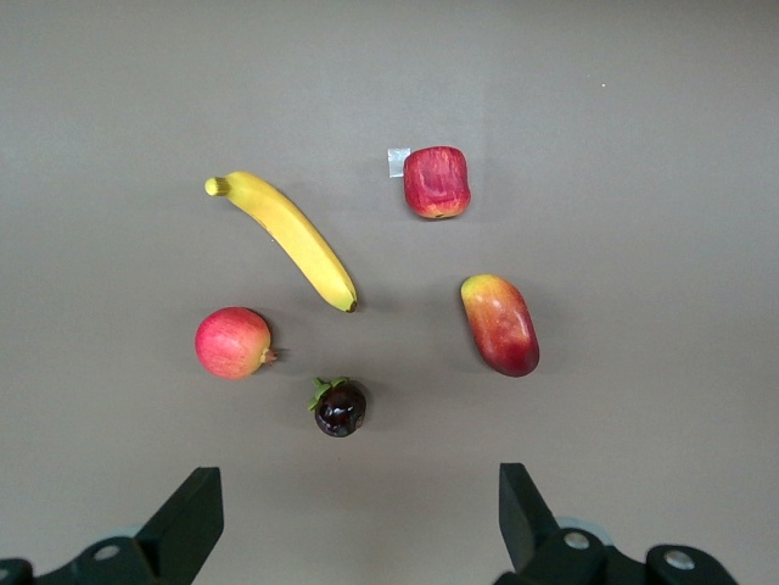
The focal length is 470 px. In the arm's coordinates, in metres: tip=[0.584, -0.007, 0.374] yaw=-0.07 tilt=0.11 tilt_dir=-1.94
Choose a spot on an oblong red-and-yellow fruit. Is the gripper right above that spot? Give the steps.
Oblong red-and-yellow fruit: at (500, 324)
Spot straight below the gripper: (395, 287)
Offset right in the picture ~ 0.110 m
Offset up in the picture ~ -0.030 m
Picture right, in the arm's axes = (cos(yaw), sin(yaw)) = (cos(-0.07), sin(-0.07)) = (0.998, -0.070)
Picture up, in the arm's axes = (-sin(yaw), cos(yaw)) = (0.070, 0.998)
Move = offset right * picture right + offset up * picture up = 0.110 * (0.998, -0.070) + (-0.030) * (0.070, 0.998) = (0.108, -0.038) m
Goal = tip + move = (0.584, -0.007) + (0.108, -0.038) = (0.692, -0.045) m
Length of the move = sqrt(0.108**2 + (-0.038)**2) = 0.114 m
Lined up (within 0.02 m)? 0.114 >= 0.02, so no
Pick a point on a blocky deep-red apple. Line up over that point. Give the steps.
Blocky deep-red apple: at (436, 182)
Spot straight below the gripper: (395, 287)
Offset right in the picture ~ 0.043 m
Offset up in the picture ~ 0.113 m
Picture right, in the arm's axes = (cos(yaw), sin(yaw)) = (cos(-0.07), sin(-0.07)) = (0.998, -0.070)
Picture up, in the arm's axes = (-sin(yaw), cos(yaw)) = (0.070, 0.998)
Move = offset right * picture right + offset up * picture up = 0.043 * (0.998, -0.070) + 0.113 * (0.070, 0.998) = (0.051, 0.110) m
Goal = tip + move = (0.584, -0.007) + (0.051, 0.110) = (0.635, 0.103) m
Length of the move = sqrt(0.051**2 + 0.110**2) = 0.121 m
Lined up before moving (within 0.02 m)? 0.121 >= 0.02, so no
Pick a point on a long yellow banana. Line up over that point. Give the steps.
Long yellow banana: at (291, 237)
Spot straight below the gripper: (395, 287)
Offset right in the picture ~ -0.109 m
Offset up in the picture ~ 0.061 m
Picture right, in the arm's axes = (cos(yaw), sin(yaw)) = (cos(-0.07), sin(-0.07)) = (0.998, -0.070)
Picture up, in the arm's axes = (-sin(yaw), cos(yaw)) = (0.070, 0.998)
Move = offset right * picture right + offset up * picture up = -0.109 * (0.998, -0.070) + 0.061 * (0.070, 0.998) = (-0.105, 0.069) m
Goal = tip + move = (0.584, -0.007) + (-0.105, 0.069) = (0.479, 0.062) m
Length of the move = sqrt((-0.105)**2 + 0.069**2) = 0.126 m
Lined up before moving (within 0.02 m)? 0.126 >= 0.02, so no
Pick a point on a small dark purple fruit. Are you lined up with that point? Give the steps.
Small dark purple fruit: at (340, 408)
Spot straight below the gripper: (395, 287)
Offset right in the picture ~ -0.061 m
Offset up in the picture ~ -0.127 m
Picture right, in the arm's axes = (cos(yaw), sin(yaw)) = (cos(-0.07), sin(-0.07)) = (0.998, -0.070)
Picture up, in the arm's axes = (-sin(yaw), cos(yaw)) = (0.070, 0.998)
Move = offset right * picture right + offset up * picture up = -0.061 * (0.998, -0.070) + (-0.127) * (0.070, 0.998) = (-0.070, -0.122) m
Goal = tip + move = (0.584, -0.007) + (-0.070, -0.122) = (0.514, -0.129) m
Length of the move = sqrt((-0.070)**2 + (-0.122)**2) = 0.141 m
Lined up (within 0.02 m)? 0.141 >= 0.02, so no
